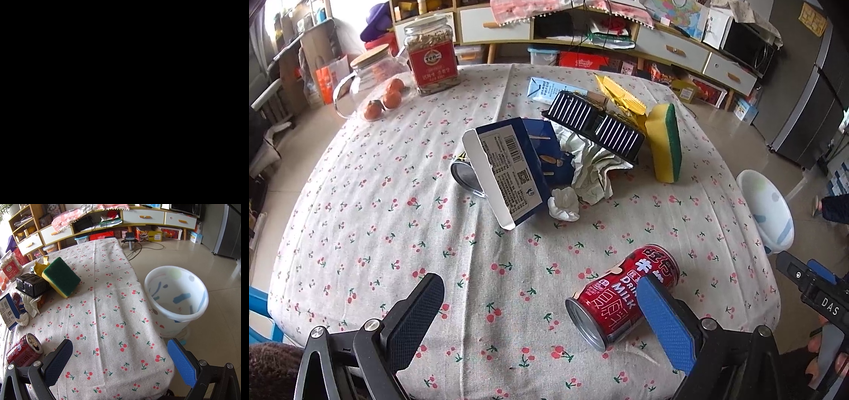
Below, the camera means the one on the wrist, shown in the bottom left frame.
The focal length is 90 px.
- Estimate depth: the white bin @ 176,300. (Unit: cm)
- about 38.8 cm
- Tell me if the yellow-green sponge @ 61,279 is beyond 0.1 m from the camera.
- yes
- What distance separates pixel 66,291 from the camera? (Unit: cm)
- about 22.4 cm
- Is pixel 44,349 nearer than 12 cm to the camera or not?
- no
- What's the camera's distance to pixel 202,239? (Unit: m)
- about 0.972 m
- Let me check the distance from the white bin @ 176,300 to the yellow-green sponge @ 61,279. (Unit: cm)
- about 39.8 cm
